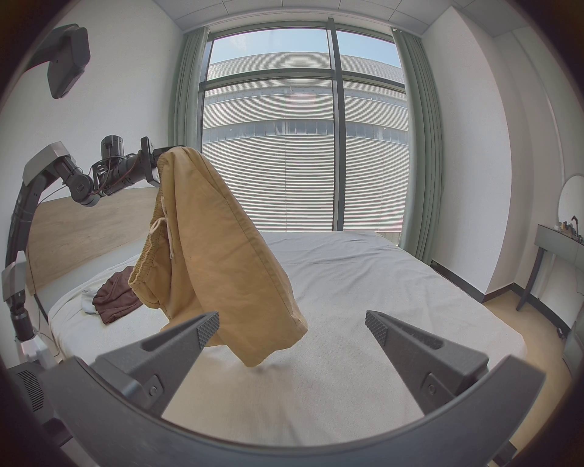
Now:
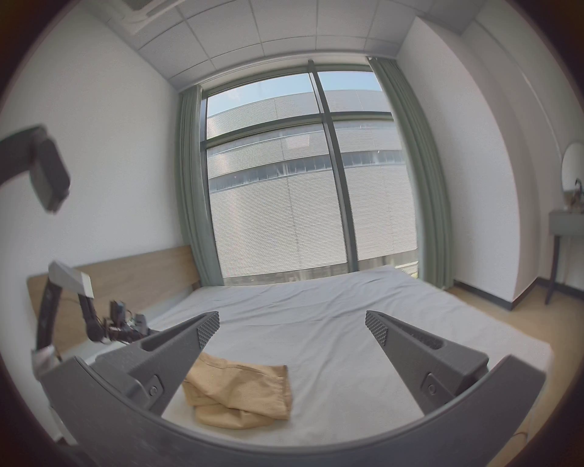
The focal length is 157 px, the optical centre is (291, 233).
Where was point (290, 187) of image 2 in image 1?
[286, 148]
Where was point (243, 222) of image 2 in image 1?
[234, 175]
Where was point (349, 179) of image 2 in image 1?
[348, 149]
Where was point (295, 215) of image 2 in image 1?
[288, 176]
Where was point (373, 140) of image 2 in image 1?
[380, 117]
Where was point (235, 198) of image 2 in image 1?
[229, 151]
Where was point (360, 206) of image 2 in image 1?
[355, 177]
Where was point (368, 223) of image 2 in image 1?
[359, 195]
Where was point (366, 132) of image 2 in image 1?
[374, 107]
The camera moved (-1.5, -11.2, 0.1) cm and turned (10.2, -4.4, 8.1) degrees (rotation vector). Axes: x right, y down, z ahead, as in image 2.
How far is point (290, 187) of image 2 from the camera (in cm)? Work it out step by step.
Match in image 1: (286, 148)
Lens distortion: too large to triangulate
Depth ≈ 158.7 cm
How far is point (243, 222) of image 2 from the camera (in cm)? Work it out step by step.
Match in image 1: (234, 175)
Lens distortion: small
Corrected for the turn = (234, 175) rotated by (-10.2, 4.4, -8.1) degrees = (244, 213)
Shift in y = 213 - 222 = -9 px, too small to triangulate
Depth ≈ 162.7 cm
